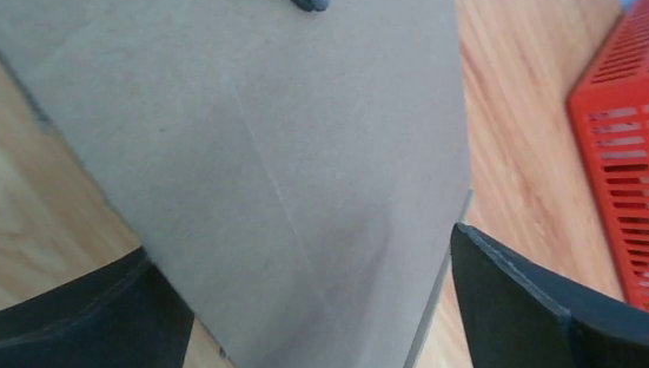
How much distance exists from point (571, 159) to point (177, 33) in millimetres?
476

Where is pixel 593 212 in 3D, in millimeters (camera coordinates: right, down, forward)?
(274, 29, 510)

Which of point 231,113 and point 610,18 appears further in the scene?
point 610,18

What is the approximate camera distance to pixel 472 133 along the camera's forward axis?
14.32 inches

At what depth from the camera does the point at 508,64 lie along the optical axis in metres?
0.40

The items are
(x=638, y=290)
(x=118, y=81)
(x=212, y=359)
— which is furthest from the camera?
(x=638, y=290)

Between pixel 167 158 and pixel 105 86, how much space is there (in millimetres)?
16

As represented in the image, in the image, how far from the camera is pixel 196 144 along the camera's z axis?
0.09 meters

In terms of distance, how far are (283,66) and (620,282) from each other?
57.5cm

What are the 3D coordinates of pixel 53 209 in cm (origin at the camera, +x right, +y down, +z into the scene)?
(-9.5, 0.9, 17.9)

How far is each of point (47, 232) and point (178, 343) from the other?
0.279 ft

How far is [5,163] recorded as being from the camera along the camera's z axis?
0.17 metres

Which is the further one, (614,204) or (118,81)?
(614,204)

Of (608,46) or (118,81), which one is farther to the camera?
(608,46)

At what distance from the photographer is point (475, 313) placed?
12.6cm

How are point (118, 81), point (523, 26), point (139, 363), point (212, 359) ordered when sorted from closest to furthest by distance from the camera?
1. point (118, 81)
2. point (139, 363)
3. point (212, 359)
4. point (523, 26)

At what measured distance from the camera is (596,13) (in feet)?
1.77

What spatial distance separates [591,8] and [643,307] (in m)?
0.33

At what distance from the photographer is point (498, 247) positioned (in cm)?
12.1

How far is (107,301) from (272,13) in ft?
0.20

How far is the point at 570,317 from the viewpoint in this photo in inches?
3.10

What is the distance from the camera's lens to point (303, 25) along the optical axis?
107mm

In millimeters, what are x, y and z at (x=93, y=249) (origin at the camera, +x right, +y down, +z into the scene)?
(-85, 24, 187)
